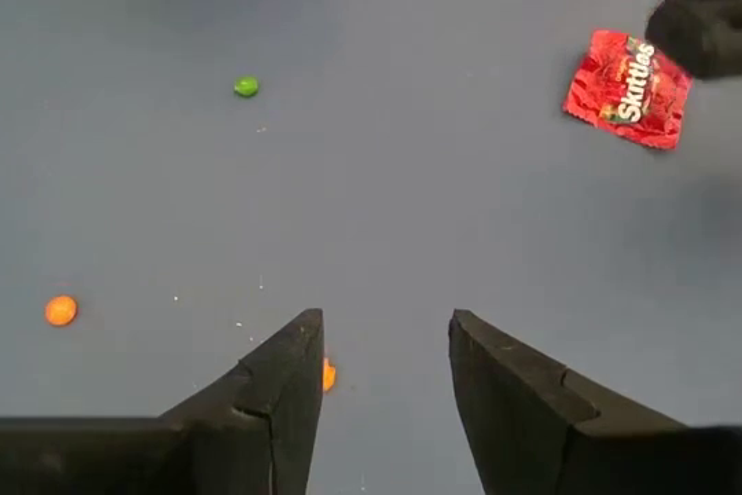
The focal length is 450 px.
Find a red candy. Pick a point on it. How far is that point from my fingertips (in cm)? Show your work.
Where the fingertips would meet: at (391, 325), depth ≈ 10.9 cm
Red candy: at (628, 90), depth ≈ 29.0 cm
Forward = object depth − fingertip depth = 29.0 − 10.9 = 18.1 cm
Right of the fingertips ≈ 17.4 cm
Down from the fingertips ≈ -12.3 cm
Distance = √(forward² + right² + down²) = √(18.1² + 17.4² + (-12.3)²) = 28.0 cm
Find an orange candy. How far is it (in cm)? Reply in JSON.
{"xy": [61, 311], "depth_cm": 22.2}
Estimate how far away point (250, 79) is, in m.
0.281
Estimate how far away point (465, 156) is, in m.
0.276
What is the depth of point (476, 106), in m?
0.290
